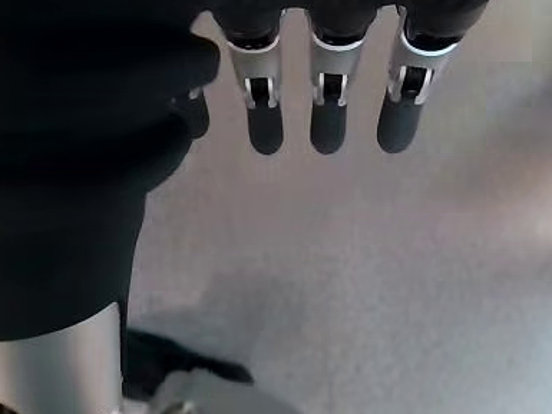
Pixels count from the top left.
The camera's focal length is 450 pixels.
Does the spot at (167, 285) lie beyond 50 inches of the camera? Write 1 for yes and 0 for no.
0
How far apart are the spot at (397, 192) and the spot at (407, 241) in real space, point to point (inches)?
2.8 inches
Determine whether the spot at (92, 244) is located at a distance greater than 2 inches from the camera. Write 1 for yes and 0 for no.
1
Please tell me whether the spot at (529, 13) or the spot at (407, 241) is farther from the camera.
the spot at (529, 13)
